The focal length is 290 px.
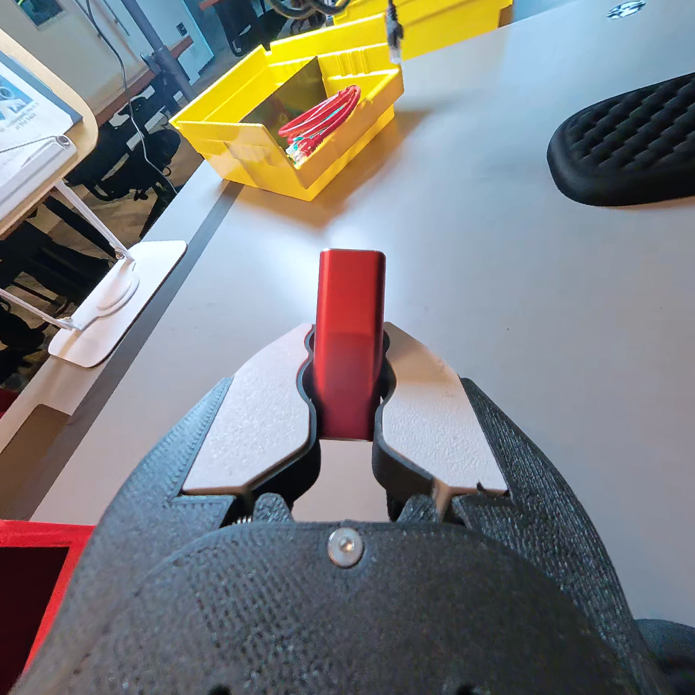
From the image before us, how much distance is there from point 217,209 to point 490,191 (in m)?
0.41

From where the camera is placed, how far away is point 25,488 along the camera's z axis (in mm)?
310

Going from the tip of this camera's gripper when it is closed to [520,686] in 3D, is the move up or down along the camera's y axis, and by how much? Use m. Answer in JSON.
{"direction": "down", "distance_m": 0.052}

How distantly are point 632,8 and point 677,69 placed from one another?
16.1cm

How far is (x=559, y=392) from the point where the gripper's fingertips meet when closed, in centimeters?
14.1

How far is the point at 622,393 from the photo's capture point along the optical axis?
0.555 ft

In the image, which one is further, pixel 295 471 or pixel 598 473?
pixel 598 473

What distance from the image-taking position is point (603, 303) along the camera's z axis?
0.20m

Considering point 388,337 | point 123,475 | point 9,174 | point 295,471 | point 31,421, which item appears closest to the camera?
point 295,471

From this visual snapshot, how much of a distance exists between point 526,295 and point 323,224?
0.24m

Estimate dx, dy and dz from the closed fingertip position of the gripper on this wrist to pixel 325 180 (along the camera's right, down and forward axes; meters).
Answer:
(-0.029, -0.211, 0.241)

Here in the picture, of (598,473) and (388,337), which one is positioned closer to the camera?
(388,337)

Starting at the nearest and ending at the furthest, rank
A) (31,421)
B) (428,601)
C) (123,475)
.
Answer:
(428,601) < (123,475) < (31,421)

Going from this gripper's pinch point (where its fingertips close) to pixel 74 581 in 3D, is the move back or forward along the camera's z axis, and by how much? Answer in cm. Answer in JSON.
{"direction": "back", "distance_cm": 9.5}

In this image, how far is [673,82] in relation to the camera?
0.24 m

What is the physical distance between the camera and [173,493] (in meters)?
0.06

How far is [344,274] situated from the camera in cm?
9.5

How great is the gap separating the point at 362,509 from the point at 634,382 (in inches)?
7.08

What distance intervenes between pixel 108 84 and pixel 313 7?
5.28m

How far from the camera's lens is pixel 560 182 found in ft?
0.83

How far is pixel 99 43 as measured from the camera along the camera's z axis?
3.56 metres

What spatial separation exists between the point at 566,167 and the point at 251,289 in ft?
1.06

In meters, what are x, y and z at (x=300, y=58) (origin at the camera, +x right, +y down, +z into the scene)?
(-0.074, -0.453, 0.458)

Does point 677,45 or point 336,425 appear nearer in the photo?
point 336,425

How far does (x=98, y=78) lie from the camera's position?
3639 mm

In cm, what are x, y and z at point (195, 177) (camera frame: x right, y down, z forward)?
(-30.7, -34.2, 58.9)

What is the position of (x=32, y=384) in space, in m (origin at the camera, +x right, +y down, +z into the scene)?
(-0.448, 0.053, 0.414)
